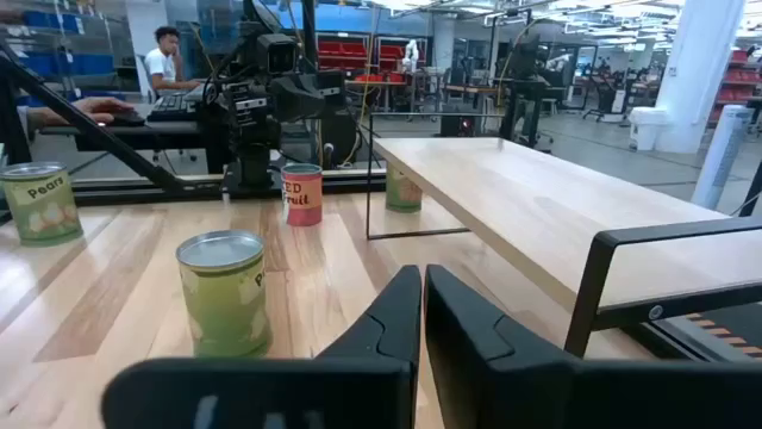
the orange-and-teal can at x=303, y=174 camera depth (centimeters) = 58.4
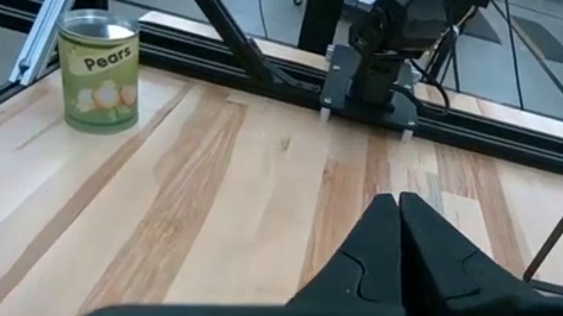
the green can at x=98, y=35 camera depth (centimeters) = 40.3
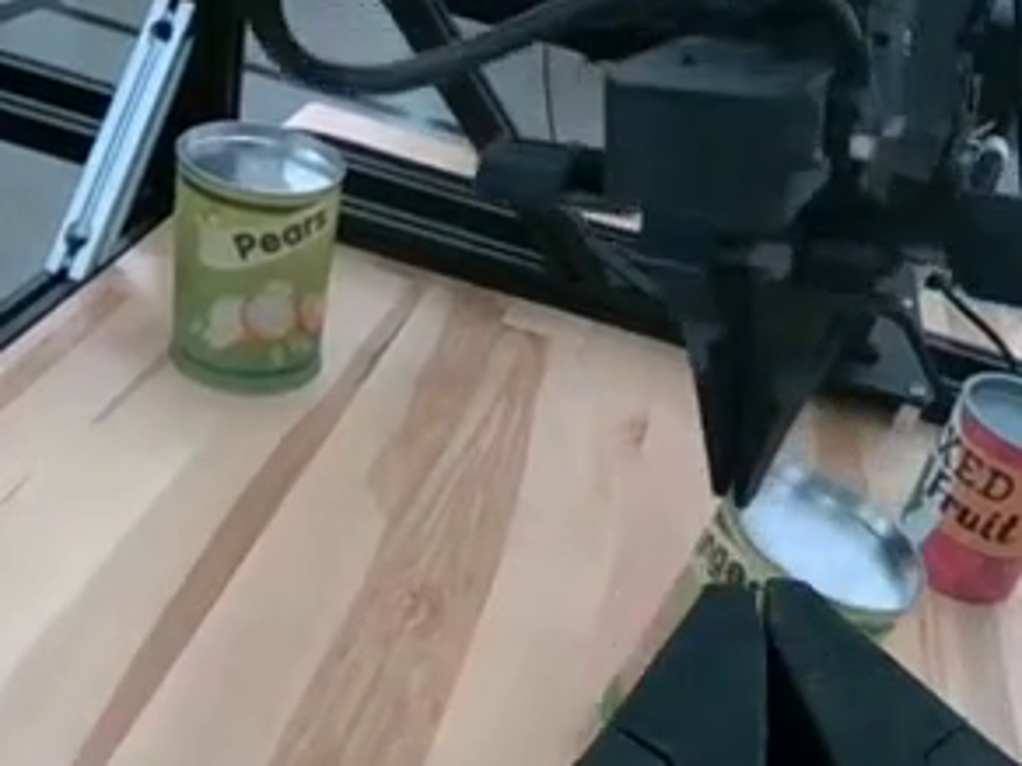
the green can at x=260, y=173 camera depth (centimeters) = 47.3
